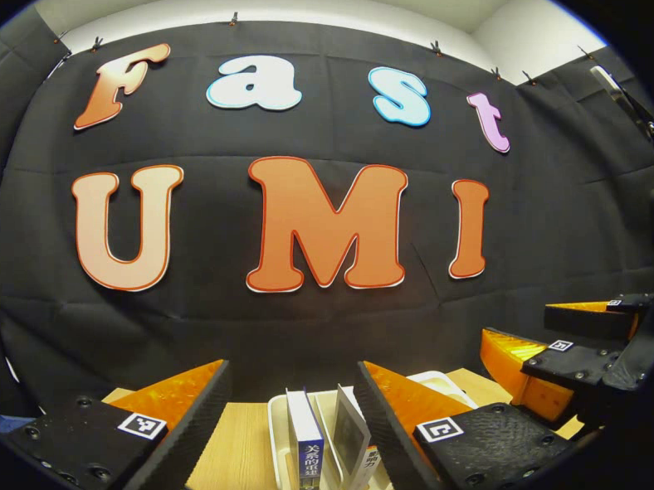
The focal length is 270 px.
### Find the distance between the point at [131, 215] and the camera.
about 48.5 cm

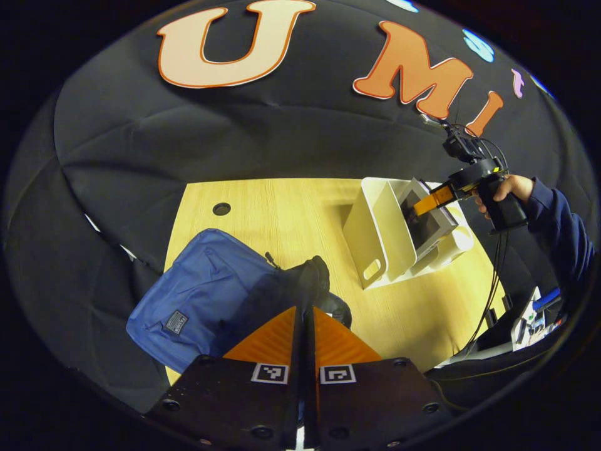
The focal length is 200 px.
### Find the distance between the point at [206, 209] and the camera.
about 59.8 cm

